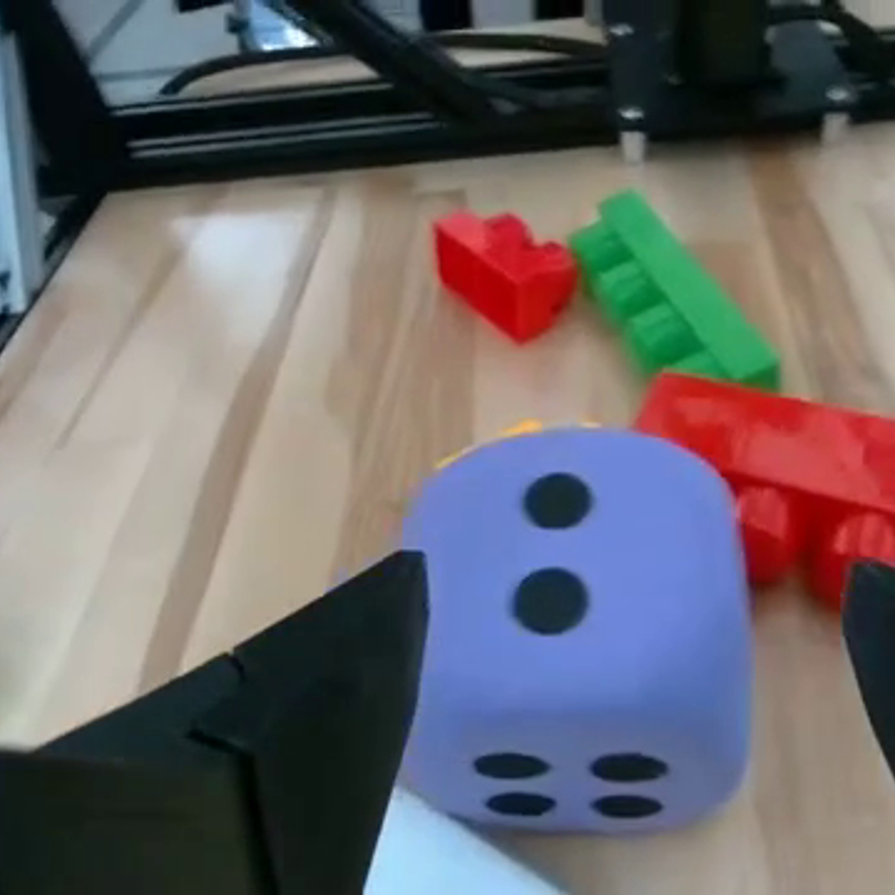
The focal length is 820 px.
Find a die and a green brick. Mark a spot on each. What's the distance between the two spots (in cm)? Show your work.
Die: at (580, 722), depth ≈ 16.4 cm
Green brick: at (670, 309), depth ≈ 30.9 cm
Gap across the image ≈ 11.4 cm
Depth gap = 30.9 - 16.4 = 14.5 cm
Distance = √(gap across the image² + depth gap²) = √(11.4² + 14.5²) = 18.4 cm
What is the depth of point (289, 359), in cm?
35.5
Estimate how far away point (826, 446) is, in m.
0.253
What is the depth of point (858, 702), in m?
0.233
